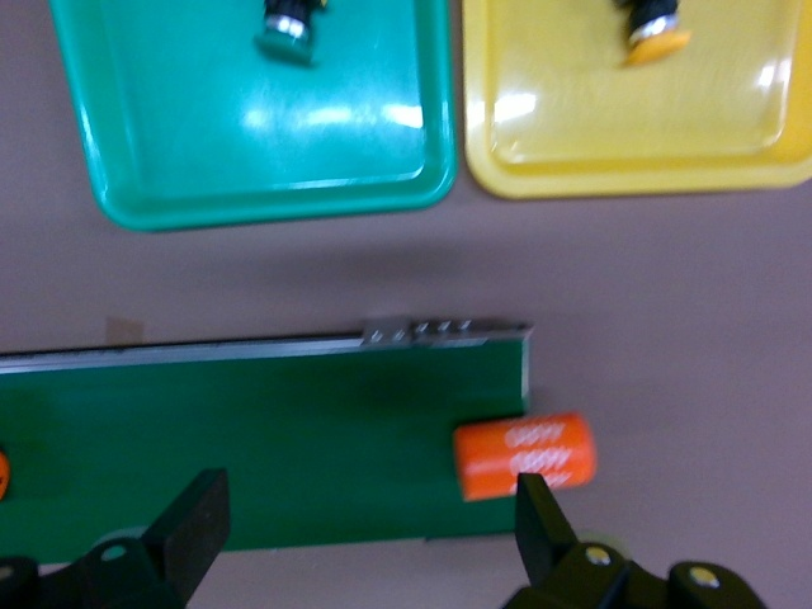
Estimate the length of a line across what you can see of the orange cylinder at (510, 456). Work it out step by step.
Real span ≈ 9.3 cm
Opposite edges: (457, 464), (594, 445)
Span in pixels = √((594 − 457)² + (464 − 445)²) = 138 px
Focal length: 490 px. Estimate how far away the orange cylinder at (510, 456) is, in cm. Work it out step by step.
Depth = focal length × real span / span in pixels = 490 × 9.3 / 138 = 33.0 cm
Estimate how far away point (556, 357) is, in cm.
40.3
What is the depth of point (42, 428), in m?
0.327
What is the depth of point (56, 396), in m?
0.322
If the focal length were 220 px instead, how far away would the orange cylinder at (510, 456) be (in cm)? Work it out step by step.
Depth = focal length × real span / span in pixels = 220 × 9.3 / 138 = 14.8 cm
